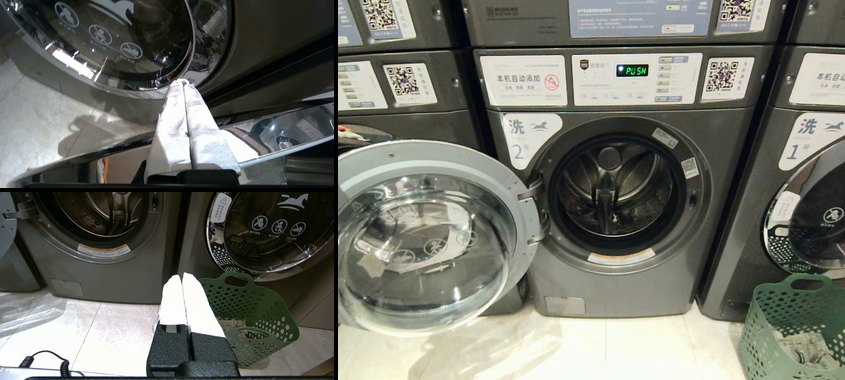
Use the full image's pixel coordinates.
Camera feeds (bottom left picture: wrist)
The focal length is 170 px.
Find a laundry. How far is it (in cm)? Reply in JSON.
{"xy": [229, 325], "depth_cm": 88.6}
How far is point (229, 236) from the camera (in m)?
0.674
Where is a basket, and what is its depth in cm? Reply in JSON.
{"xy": [250, 314], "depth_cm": 87.8}
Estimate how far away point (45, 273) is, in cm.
86.2
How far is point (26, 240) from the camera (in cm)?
73.8
